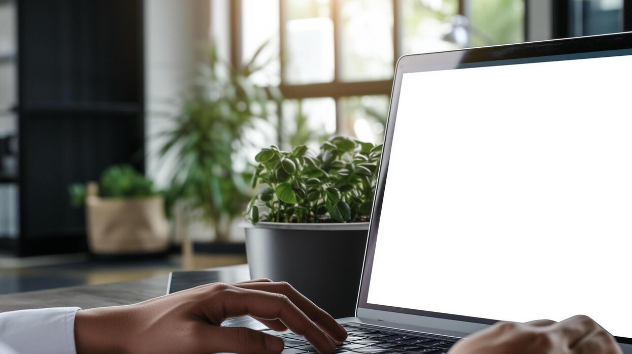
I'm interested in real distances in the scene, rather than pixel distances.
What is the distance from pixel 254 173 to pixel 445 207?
0.29 metres

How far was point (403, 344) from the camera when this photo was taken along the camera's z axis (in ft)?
2.08

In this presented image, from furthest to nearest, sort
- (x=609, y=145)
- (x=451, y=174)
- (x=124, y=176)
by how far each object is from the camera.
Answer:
(x=124, y=176) > (x=451, y=174) > (x=609, y=145)

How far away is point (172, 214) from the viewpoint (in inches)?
196

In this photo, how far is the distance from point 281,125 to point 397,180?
3.87 meters

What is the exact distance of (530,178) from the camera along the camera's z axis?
667 mm

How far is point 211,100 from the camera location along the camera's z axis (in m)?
4.83

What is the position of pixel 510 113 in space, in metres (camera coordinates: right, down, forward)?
(0.18, -0.06, 0.70)

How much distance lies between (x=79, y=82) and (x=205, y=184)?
1.30m

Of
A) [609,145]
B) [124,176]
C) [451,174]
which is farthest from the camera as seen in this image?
[124,176]

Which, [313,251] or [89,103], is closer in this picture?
[313,251]

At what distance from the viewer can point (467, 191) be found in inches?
28.2

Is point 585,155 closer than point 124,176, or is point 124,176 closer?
point 585,155

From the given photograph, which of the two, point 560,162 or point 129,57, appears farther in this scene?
point 129,57

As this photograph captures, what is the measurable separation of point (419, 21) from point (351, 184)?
364cm

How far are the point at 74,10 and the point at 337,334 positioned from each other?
498 centimetres

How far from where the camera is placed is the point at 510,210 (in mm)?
675

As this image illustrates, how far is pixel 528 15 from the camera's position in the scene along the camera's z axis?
11.7 ft

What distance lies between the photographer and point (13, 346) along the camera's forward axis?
2.08ft

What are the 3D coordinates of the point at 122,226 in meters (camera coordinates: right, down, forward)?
(-1.23, 0.32, 4.76)

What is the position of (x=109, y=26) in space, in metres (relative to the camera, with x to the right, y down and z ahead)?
(-1.45, -1.06, 5.31)

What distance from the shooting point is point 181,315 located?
0.60 m

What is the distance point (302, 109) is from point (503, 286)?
14.2ft
